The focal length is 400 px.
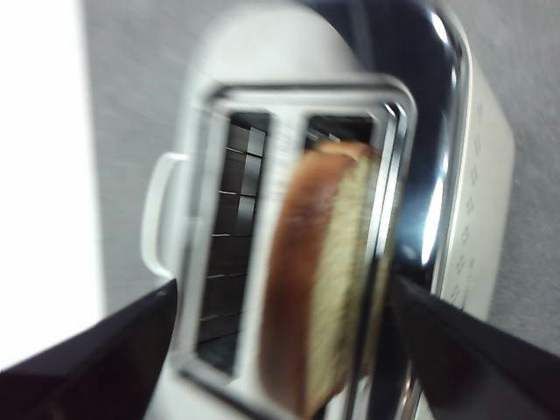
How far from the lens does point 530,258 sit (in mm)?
288

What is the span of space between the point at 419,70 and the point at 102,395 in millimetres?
151

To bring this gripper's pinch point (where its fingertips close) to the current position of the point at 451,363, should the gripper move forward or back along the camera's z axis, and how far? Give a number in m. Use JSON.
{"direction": "back", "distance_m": 0.037}

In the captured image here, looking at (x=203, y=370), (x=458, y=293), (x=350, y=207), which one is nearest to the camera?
(x=350, y=207)

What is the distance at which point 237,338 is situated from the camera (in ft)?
0.79

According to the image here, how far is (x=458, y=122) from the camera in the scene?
154 mm

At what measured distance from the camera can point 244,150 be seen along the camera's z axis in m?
0.24

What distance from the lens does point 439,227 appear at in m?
0.15

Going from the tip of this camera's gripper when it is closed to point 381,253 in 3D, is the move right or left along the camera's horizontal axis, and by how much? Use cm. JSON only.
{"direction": "right", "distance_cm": 3.8}

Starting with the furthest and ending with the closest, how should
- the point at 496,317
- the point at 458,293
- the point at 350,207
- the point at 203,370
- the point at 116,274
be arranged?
the point at 116,274 > the point at 496,317 > the point at 203,370 > the point at 458,293 > the point at 350,207

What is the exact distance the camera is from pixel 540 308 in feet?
0.93

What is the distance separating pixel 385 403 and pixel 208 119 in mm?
169

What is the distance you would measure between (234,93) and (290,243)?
0.11 meters

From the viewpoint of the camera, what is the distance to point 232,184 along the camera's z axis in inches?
9.24

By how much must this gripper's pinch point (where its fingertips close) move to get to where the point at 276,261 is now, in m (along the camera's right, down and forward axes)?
(-0.003, -0.009, 0.005)

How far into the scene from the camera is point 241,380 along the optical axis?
203 mm

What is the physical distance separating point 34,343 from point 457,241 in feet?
1.81

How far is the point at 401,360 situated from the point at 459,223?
61mm

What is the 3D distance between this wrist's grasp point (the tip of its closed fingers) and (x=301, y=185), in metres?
0.04

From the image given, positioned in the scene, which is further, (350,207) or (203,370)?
(203,370)

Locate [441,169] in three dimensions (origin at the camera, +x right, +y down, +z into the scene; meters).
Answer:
(0.060, -0.016, 0.153)

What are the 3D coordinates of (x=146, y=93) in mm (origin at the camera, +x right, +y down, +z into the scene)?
(-195, -164, 556)

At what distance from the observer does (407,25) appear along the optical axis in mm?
161

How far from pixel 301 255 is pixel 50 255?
21.11 inches

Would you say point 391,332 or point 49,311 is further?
point 49,311

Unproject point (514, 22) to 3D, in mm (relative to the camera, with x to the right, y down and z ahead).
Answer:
(171, -142, 299)

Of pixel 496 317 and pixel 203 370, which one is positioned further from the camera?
pixel 496 317
